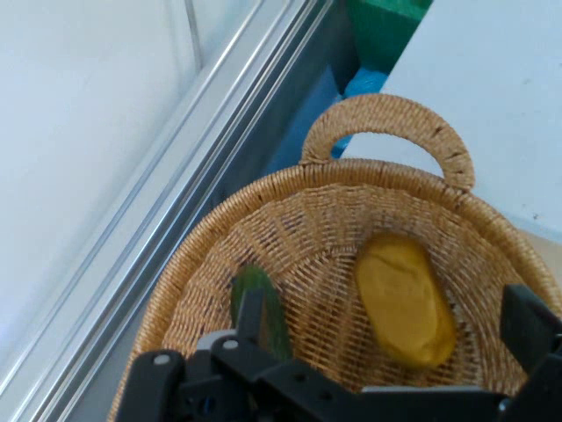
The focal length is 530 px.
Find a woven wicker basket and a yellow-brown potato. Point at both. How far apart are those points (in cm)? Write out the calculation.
Woven wicker basket: pixel (301, 221), depth ≈ 39.3 cm
Yellow-brown potato: pixel (410, 316), depth ≈ 32.1 cm
Difference in the image plane ≈ 8.4 cm
Depth difference = 39.3 - 32.1 = 7.2 cm
Distance = sqrt(difference in the image plane^2 + depth difference^2) = sqrt(8.4^2 + 7.2^2) = 11.1 cm
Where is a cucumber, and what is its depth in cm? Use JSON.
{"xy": [252, 277], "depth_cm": 38.1}
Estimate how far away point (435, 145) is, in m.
0.310
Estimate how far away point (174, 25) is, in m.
0.515
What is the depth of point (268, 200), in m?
0.378
